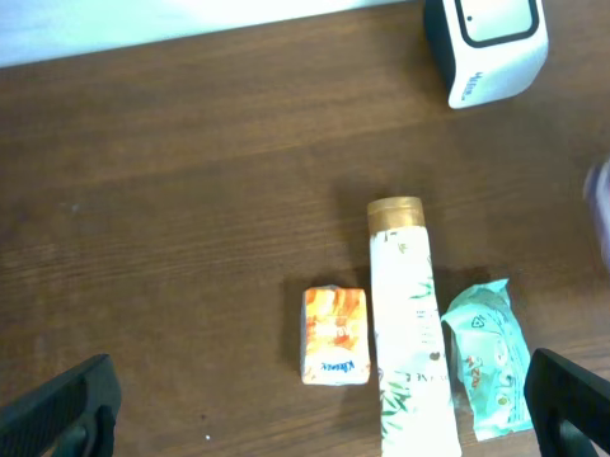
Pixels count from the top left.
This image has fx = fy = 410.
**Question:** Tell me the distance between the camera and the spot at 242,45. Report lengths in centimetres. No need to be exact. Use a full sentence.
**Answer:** The depth of the spot at 242,45 is 44 centimeters.

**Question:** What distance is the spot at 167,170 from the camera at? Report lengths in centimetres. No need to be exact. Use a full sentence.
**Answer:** The camera's distance to the spot at 167,170 comes out to 41 centimeters.

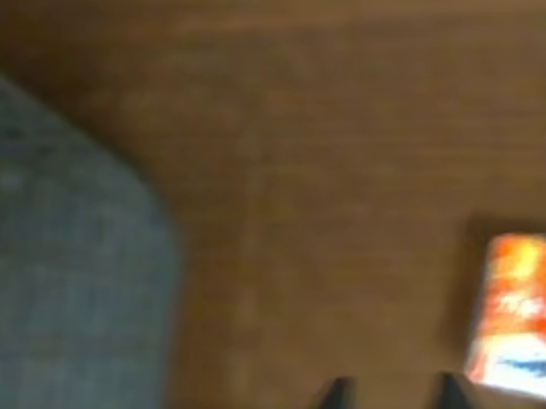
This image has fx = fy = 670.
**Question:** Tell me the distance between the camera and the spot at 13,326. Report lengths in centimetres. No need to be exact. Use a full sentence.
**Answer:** The depth of the spot at 13,326 is 28 centimeters.

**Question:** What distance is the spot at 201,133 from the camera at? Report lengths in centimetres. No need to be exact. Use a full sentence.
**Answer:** The camera's distance to the spot at 201,133 comes out to 44 centimeters.

